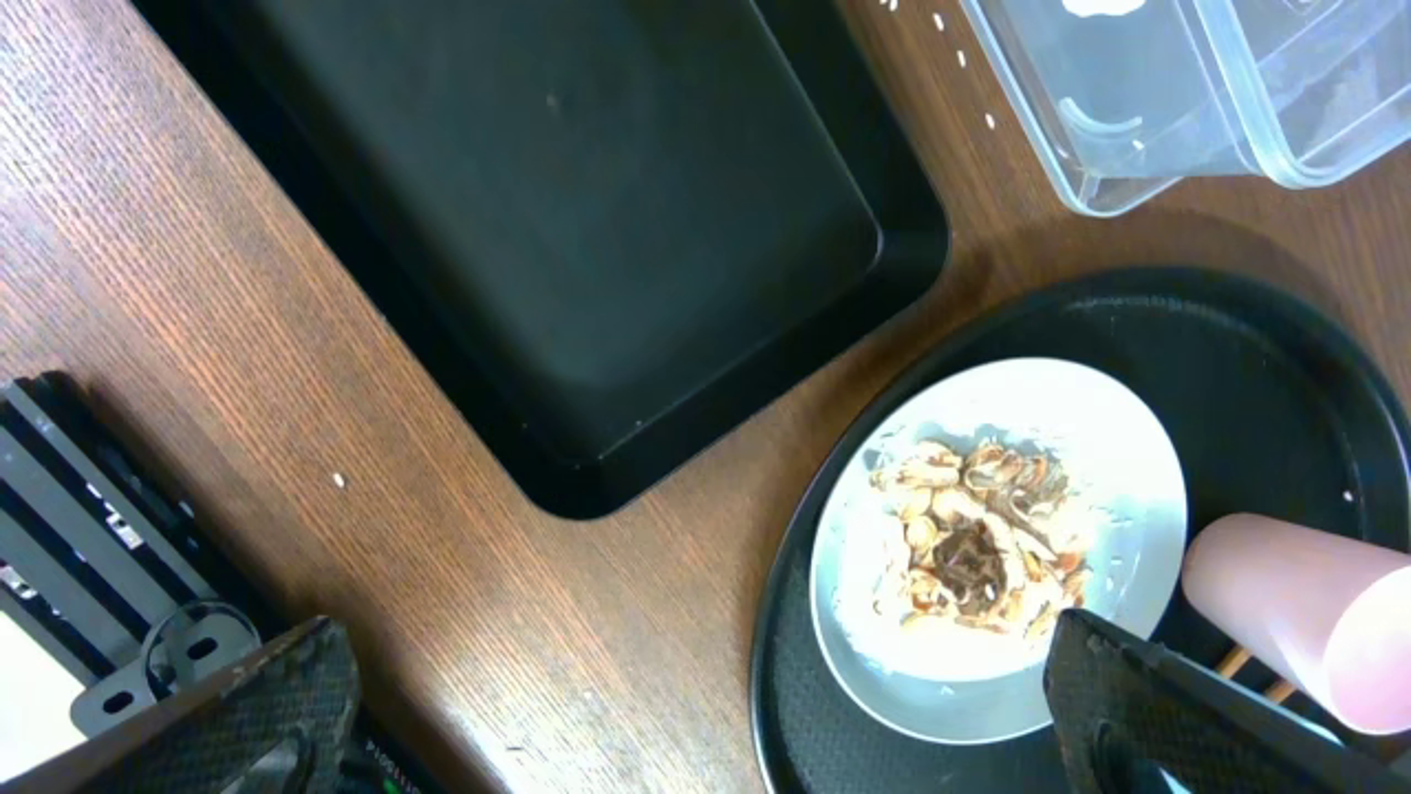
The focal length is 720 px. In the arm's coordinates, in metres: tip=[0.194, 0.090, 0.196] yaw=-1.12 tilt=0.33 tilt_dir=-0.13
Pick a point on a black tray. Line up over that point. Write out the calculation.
Black tray: at (1266, 393)
Where the gripper would land: (613, 387)
Error right in the image ≈ 0.324 m
Error up in the image ≈ -0.008 m
Image right, in the arm's axes = (cos(yaw), sin(yaw)) = (cos(-1.12), sin(-1.12)) = (0.436, -0.900)
Image up, in the arm's axes = (-sin(yaw), cos(yaw)) = (0.900, 0.436)
Move = error right × image right + error up × image up = 0.324 × (0.436, -0.900) + (-0.008) × (0.900, 0.436) = (0.134, -0.295) m
New position = tip + move = (0.194, 0.090) + (0.134, -0.295) = (0.328, -0.205) m
Length of the move = √(0.134² + (-0.295)²) = 0.324 m
Lined up before moving (within 0.02 m)? 0.324 ≥ 0.02, so no
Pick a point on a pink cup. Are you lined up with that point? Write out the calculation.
Pink cup: at (1301, 592)
Where the gripper would land: (613, 387)
Error right in the image ≈ 0.287 m
Error up in the image ≈ -0.082 m
Image right, in the arm's axes = (cos(yaw), sin(yaw)) = (cos(-1.12), sin(-1.12)) = (0.436, -0.900)
Image up, in the arm's axes = (-sin(yaw), cos(yaw)) = (0.900, 0.436)
Move = error right × image right + error up × image up = 0.287 × (0.436, -0.900) + (-0.082) × (0.900, 0.436) = (0.051, -0.294) m
New position = tip + move = (0.194, 0.090) + (0.051, -0.294) = (0.245, -0.204) m
Length of the move = √(0.051² + (-0.294)²) = 0.298 m
Lined up (within 0.02 m)? 0.298 ≥ 0.02, so no
